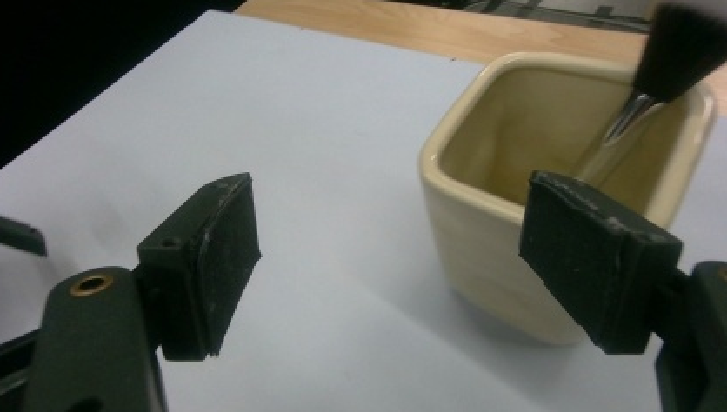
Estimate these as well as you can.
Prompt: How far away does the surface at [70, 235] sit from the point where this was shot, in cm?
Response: 34.9 cm

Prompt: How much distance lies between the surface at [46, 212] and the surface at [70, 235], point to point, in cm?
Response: 6.4 cm

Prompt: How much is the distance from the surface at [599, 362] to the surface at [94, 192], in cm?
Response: 44.1 cm

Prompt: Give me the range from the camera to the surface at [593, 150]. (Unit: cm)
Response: 17.5 cm

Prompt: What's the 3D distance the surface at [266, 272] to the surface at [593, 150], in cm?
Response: 20.9 cm

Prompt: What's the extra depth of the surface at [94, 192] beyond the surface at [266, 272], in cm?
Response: 11.2 cm

